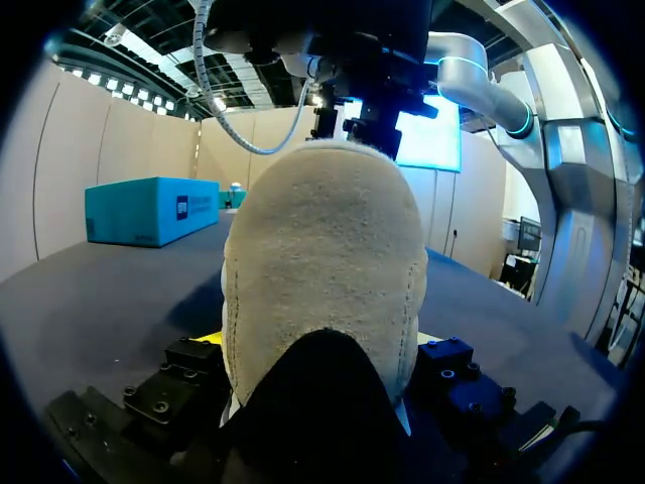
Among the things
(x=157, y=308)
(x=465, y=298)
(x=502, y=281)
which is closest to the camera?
(x=157, y=308)

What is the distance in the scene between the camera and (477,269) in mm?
2231

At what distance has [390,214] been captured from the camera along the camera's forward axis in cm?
5.7

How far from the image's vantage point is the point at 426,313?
206 mm

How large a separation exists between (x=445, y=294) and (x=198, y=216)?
0.590 metres

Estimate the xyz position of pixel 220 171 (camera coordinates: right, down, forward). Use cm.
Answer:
(-124.3, -92.9, 232.0)

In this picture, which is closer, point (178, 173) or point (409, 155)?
point (409, 155)

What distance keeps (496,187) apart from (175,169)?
13.293 feet

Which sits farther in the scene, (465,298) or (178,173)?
(178,173)

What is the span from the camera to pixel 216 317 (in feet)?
0.557

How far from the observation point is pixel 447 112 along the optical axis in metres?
1.200

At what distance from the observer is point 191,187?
1.493ft

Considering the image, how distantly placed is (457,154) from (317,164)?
170.1 cm

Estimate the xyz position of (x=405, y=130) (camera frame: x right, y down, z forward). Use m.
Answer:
(0.686, -0.939, 1.440)

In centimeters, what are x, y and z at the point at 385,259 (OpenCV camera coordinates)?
(1.8, 0.4, 5.8)

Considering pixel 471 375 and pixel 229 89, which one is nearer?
pixel 471 375

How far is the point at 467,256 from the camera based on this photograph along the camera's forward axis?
2207 millimetres

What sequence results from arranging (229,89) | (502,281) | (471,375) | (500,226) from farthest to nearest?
(229,89) → (500,226) → (502,281) → (471,375)

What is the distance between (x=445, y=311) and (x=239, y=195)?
72.61 inches

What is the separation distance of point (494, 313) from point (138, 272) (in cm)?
48.3

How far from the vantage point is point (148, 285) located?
19.5cm

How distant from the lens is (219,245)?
39.9cm

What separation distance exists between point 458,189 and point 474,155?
0.520 meters
